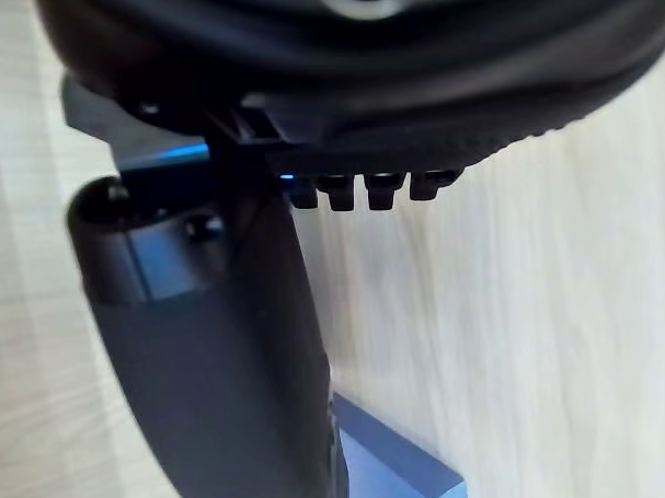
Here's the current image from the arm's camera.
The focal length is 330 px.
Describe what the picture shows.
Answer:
A close-up of black mechanical parts, likely a robot's gripper, above a pale wood-grain surface with a bluish, straight-edged object partly in view at the bottom.
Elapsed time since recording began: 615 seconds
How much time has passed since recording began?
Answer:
615 seconds
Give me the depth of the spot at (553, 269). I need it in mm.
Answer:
178 millimeters
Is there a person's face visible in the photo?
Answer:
No, there is no face in view.
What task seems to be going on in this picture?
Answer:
Unclear, perhaps moving over a surface
